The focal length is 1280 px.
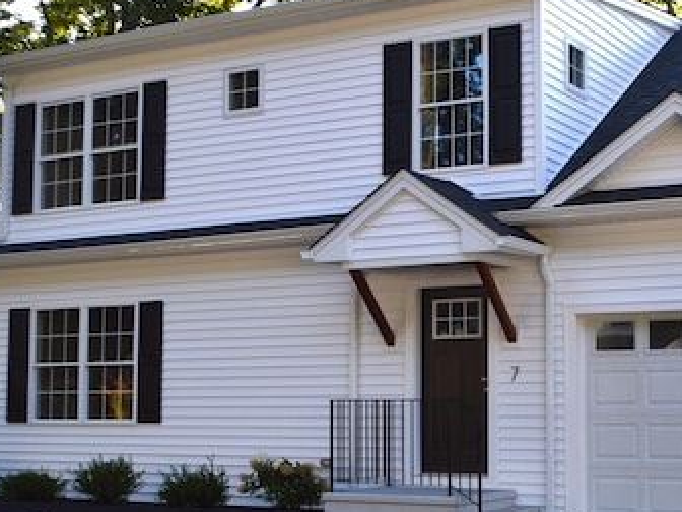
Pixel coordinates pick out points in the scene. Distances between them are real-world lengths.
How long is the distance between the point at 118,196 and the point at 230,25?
9.40 feet

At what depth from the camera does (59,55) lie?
1779cm

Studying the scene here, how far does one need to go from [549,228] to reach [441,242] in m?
1.22

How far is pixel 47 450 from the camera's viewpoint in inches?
683

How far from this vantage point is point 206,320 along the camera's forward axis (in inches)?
628

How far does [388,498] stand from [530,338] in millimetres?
2232

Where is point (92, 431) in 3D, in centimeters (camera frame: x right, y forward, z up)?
(-320, 1688, -227)

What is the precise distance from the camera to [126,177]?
682 inches

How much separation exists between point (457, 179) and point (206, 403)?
13.9 ft

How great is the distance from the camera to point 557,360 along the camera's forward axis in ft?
43.2

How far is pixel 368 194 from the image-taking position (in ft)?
48.8

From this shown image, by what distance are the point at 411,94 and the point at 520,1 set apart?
1689 millimetres

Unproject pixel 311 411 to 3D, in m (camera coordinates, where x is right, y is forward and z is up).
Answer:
(-0.34, 14.91, -1.80)

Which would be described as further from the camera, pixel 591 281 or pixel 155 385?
pixel 155 385

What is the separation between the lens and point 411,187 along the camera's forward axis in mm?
13165

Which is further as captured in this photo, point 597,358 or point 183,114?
point 183,114

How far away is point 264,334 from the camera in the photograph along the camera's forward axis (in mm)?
15434

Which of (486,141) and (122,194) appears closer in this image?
(486,141)

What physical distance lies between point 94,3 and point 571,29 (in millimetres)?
14148

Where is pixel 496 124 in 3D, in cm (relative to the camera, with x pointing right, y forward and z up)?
(171, 1408, 145)

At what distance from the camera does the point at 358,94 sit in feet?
50.1
